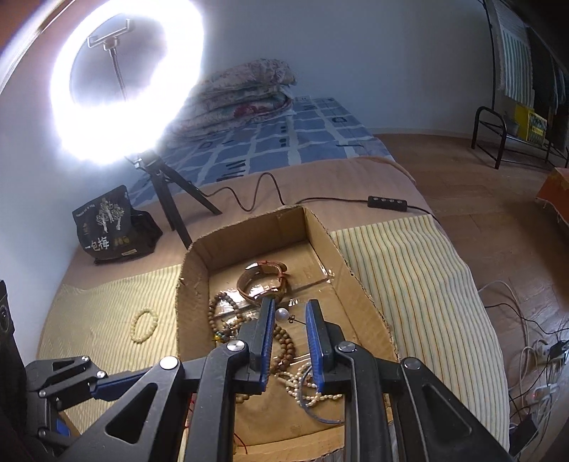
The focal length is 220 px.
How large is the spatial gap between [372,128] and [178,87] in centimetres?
153.9

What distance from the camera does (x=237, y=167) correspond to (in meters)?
0.592

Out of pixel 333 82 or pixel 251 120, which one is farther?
pixel 333 82

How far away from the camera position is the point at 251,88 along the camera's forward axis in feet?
2.609

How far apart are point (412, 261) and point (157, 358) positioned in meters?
0.362

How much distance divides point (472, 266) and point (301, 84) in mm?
1398

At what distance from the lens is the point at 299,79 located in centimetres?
112.8

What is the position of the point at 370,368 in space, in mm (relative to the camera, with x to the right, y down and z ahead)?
(30, 43, 65)

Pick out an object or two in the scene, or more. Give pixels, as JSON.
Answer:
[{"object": "pearl earring", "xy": [282, 314]}]

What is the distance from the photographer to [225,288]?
0.282m

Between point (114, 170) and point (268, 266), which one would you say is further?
point (114, 170)

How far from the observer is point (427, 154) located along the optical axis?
108.5cm

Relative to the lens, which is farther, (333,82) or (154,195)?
(333,82)

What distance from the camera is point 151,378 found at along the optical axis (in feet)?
0.177

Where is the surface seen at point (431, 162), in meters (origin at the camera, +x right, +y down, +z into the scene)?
(0.850, -0.494, 1.010)

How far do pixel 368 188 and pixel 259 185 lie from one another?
231 mm

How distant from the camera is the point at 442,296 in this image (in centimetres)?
21.1

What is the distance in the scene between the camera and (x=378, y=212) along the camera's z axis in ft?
1.098
